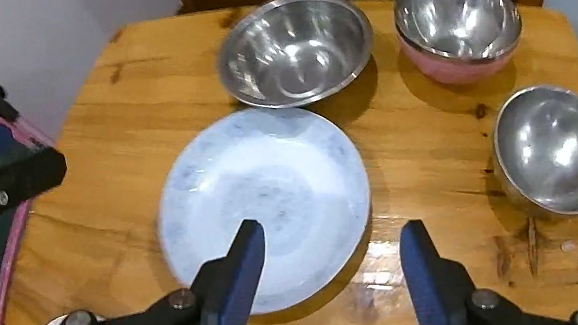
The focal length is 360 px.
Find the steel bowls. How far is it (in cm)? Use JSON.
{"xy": [294, 49], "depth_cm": 38.1}
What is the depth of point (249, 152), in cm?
33.0
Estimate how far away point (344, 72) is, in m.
0.353
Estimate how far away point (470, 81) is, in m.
0.312
